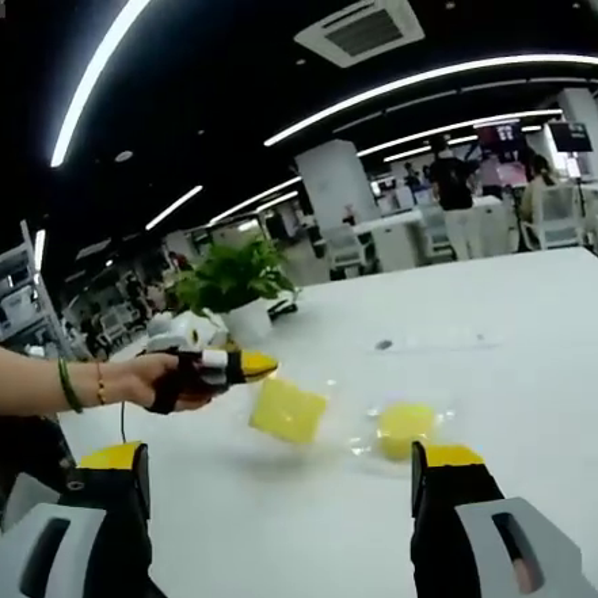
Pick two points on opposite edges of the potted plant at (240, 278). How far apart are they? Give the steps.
Real size: about 27.2 cm
Opposite edges: (218, 313), (266, 241)
Size in pixels = sqrt((266 - 218)^2 + (313 - 241)^2) = 87 px
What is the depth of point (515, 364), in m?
0.35
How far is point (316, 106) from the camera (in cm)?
331.1
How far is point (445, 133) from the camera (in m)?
4.63
